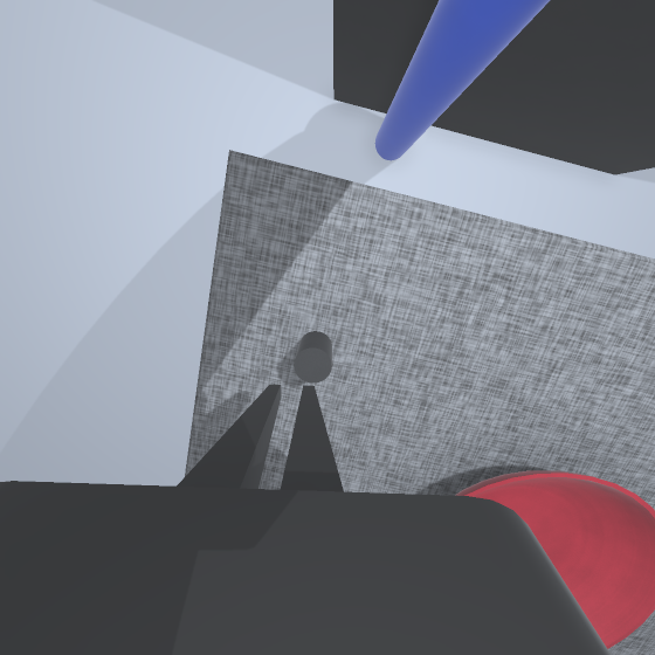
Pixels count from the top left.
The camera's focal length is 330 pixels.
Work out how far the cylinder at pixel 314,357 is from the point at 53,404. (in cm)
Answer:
138.6 cm
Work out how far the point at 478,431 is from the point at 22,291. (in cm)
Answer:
135.6 cm
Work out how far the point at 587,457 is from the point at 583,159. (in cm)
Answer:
95.1 cm
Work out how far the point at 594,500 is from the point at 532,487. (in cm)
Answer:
4.0 cm
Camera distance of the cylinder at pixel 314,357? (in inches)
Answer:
7.5 in
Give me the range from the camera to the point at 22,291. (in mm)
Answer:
1053 mm
